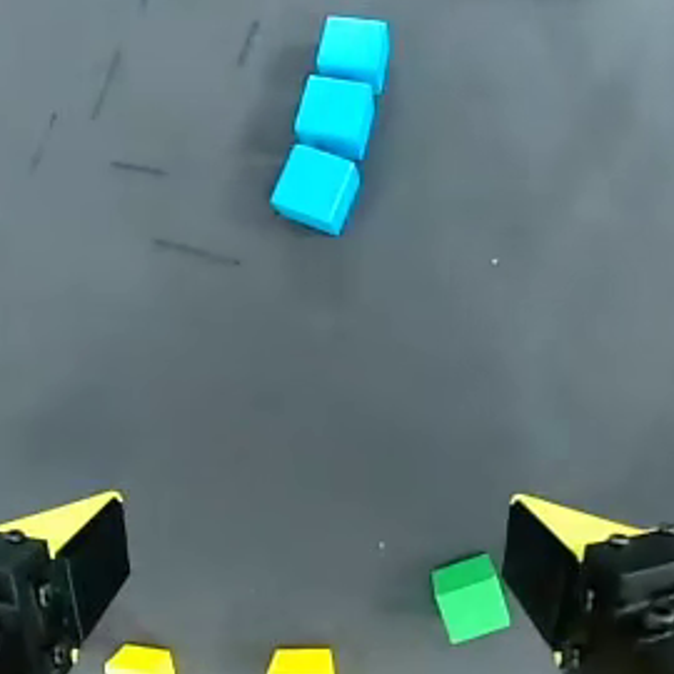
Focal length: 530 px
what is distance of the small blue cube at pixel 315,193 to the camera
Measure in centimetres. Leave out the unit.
23
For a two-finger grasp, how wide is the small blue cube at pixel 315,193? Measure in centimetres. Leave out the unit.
3
